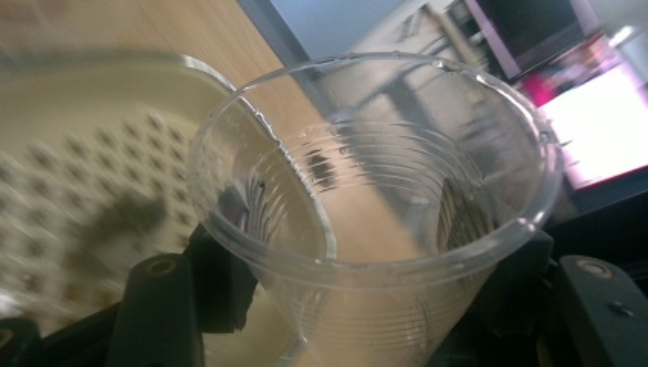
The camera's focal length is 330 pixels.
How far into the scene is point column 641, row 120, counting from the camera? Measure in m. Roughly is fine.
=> The depth of point column 641, row 120 is 1.5m.
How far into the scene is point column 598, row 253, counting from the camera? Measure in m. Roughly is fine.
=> The depth of point column 598, row 253 is 1.3m.
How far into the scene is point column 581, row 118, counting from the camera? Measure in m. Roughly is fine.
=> The depth of point column 581, row 118 is 1.6m.
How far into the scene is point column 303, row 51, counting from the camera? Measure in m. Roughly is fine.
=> The depth of point column 303, row 51 is 1.8m.
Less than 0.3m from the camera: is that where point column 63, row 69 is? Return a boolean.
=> True
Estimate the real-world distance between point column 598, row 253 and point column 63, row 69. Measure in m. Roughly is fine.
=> The distance from point column 598, row 253 to point column 63, row 69 is 1.7m.
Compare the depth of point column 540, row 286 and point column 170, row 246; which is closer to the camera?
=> Between point column 540, row 286 and point column 170, row 246, the lens is nearest to point column 540, row 286.
